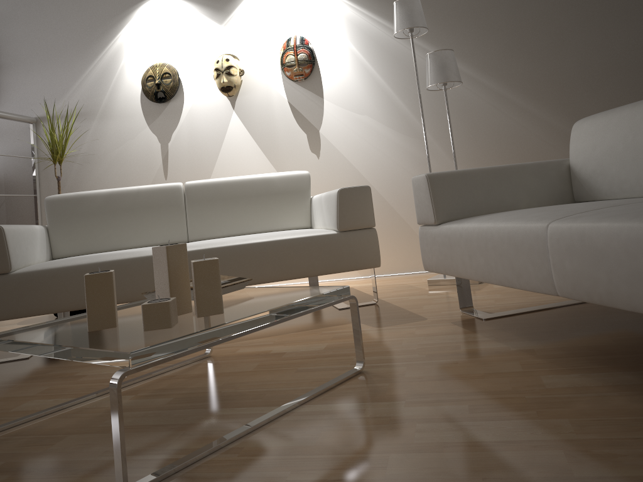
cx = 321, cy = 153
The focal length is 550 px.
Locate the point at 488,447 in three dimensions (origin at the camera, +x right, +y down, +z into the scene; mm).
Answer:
(314, 551, 1030)

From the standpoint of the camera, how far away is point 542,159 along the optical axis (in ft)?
11.6

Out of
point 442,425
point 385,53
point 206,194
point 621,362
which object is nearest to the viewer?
point 442,425

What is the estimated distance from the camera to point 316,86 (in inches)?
155

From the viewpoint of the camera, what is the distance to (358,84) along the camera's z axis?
3859 mm

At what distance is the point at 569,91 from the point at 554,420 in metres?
2.84

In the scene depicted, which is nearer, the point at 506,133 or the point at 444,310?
the point at 444,310

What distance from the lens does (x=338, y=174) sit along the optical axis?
3839 millimetres

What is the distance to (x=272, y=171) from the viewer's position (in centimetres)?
395

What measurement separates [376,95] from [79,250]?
2110 millimetres

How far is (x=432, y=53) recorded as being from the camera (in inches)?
123

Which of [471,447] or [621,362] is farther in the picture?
[621,362]

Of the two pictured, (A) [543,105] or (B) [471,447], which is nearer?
(B) [471,447]

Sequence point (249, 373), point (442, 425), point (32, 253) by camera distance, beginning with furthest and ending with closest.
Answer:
point (32, 253), point (249, 373), point (442, 425)

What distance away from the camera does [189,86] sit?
4150 mm

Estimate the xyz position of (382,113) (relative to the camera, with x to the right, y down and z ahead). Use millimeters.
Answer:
(424, -271, 3805)

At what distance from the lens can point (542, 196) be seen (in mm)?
2198

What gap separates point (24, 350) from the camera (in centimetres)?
130

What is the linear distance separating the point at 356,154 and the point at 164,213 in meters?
1.41

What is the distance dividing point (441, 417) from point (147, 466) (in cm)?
62

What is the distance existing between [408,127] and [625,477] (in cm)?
297

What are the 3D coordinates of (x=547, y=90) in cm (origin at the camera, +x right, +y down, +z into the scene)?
(147, -41, 358)

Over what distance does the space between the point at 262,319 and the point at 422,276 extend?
234cm
